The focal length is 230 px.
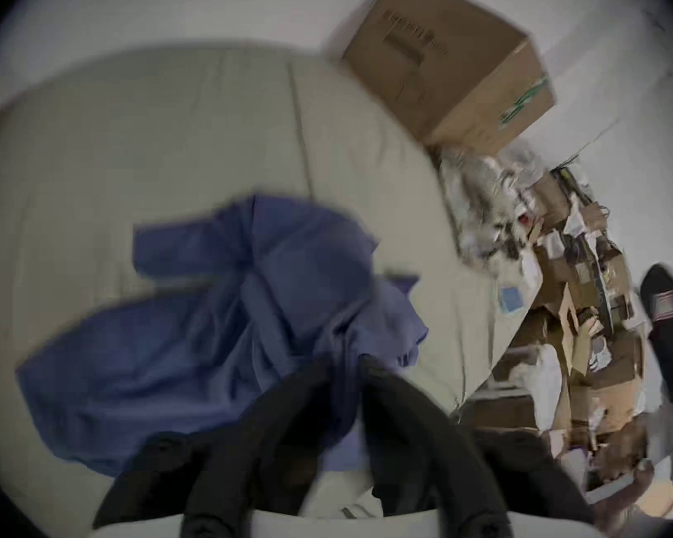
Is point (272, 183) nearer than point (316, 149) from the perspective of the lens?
Yes

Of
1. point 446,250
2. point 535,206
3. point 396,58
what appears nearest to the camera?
point 446,250

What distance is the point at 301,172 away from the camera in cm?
34.5

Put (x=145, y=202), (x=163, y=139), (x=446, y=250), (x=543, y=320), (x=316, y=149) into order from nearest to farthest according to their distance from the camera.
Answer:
1. (x=145, y=202)
2. (x=163, y=139)
3. (x=316, y=149)
4. (x=446, y=250)
5. (x=543, y=320)

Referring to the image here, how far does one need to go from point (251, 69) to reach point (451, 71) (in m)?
0.53

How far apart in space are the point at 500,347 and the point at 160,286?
593 mm

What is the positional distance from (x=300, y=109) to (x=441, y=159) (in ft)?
1.33

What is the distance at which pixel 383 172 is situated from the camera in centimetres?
44.3

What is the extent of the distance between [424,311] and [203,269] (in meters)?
0.31

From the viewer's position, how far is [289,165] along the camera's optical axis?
0.34 m

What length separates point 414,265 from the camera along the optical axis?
0.38 metres

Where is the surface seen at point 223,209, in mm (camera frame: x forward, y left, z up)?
(253, 135, 70)

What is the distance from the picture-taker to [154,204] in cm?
22.3

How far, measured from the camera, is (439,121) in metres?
0.52

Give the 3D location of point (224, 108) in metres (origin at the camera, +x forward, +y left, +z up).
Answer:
(0.328, 0.206, 0.290)

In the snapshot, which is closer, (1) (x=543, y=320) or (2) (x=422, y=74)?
(2) (x=422, y=74)

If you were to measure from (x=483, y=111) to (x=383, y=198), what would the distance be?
0.49 m

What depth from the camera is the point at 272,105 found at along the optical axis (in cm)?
38.4

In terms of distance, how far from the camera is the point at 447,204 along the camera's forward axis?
51.6 centimetres

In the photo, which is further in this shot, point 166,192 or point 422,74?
point 422,74

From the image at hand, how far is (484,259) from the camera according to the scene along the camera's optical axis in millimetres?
465

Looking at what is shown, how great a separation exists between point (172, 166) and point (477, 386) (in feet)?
2.00

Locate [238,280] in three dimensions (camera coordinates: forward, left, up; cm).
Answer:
(22.2, 9.8, -1.2)
